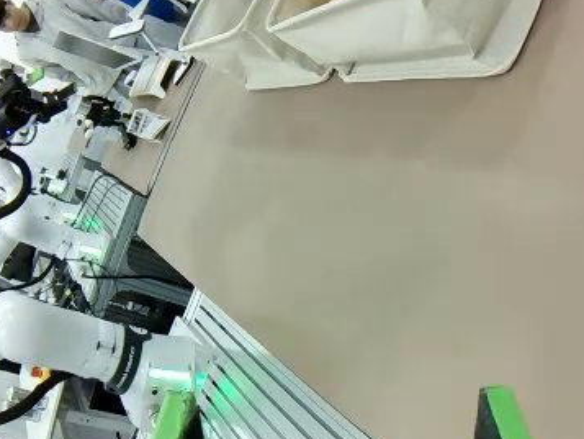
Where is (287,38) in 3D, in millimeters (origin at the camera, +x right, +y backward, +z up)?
(-8, -624, 196)

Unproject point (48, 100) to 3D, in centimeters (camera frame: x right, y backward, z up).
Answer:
(-45.6, -103.5, 22.5)

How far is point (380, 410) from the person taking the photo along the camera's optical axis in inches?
17.92

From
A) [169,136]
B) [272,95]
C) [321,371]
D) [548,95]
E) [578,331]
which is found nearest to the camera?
[578,331]

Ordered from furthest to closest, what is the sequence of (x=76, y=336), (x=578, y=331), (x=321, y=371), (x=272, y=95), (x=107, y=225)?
(x=107, y=225) → (x=76, y=336) → (x=272, y=95) → (x=321, y=371) → (x=578, y=331)

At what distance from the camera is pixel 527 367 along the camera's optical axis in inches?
14.05

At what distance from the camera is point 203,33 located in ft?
2.99

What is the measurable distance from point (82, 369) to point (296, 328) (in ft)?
1.91

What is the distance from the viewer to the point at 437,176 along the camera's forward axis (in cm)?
50.1

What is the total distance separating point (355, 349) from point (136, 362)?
649 millimetres

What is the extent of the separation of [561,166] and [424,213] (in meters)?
0.14

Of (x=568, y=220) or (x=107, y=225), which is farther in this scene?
(x=107, y=225)

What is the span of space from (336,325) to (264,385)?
0.39 metres

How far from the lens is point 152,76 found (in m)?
2.31

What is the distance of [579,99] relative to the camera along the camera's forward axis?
1.307 ft

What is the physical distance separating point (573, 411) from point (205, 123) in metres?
0.90

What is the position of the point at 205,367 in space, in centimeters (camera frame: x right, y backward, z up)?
(-16.5, -107.7, -27.3)

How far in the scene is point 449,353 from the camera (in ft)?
1.37

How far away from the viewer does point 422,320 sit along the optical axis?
1.490ft

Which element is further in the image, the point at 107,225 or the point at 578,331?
the point at 107,225

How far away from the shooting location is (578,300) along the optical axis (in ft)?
1.13

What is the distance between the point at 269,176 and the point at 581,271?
0.49 m

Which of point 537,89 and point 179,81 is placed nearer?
point 537,89
